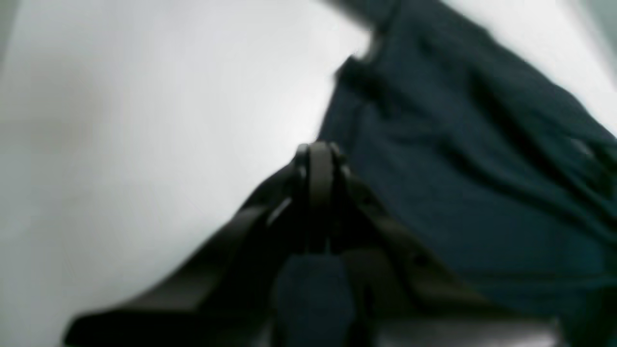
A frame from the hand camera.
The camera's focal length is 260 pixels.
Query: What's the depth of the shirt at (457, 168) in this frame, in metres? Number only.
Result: 0.228
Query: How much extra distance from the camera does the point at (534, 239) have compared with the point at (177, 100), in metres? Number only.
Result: 0.080
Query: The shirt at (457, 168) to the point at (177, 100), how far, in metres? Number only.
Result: 0.223
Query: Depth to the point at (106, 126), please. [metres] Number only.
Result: 0.145
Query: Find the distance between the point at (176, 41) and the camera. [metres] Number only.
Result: 0.165
